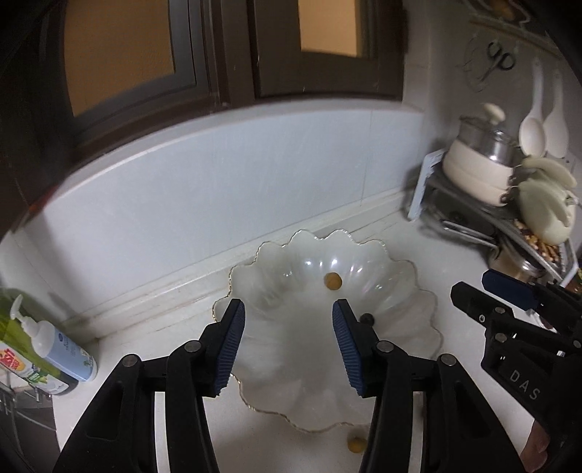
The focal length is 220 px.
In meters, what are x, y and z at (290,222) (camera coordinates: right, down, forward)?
(0.004, -0.041, 0.375)

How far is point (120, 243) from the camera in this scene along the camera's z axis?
23.7 cm

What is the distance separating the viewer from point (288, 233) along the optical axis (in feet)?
1.26

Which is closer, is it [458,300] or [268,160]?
[458,300]

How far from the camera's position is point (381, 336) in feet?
0.90

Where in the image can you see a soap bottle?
(55, 349)

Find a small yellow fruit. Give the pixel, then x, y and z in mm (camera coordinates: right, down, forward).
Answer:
(333,281), at (69, 53, 337)

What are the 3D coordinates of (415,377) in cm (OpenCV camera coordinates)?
(4.6, 4.7, 6.2)

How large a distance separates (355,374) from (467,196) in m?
0.42

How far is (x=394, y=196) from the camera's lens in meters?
0.47

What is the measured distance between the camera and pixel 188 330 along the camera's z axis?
30.6cm

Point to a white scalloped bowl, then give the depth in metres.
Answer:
[407,302], 0.276 metres

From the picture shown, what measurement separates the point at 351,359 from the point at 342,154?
0.33 m

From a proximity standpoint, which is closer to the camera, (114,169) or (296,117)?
(114,169)

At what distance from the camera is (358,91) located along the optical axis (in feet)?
1.11

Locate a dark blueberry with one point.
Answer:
(366, 319)

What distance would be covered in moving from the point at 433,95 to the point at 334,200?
359 mm

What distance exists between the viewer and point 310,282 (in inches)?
13.66

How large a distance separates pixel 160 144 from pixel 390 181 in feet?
1.45

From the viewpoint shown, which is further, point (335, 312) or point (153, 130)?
point (153, 130)

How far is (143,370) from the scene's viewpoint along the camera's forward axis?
0.06 metres
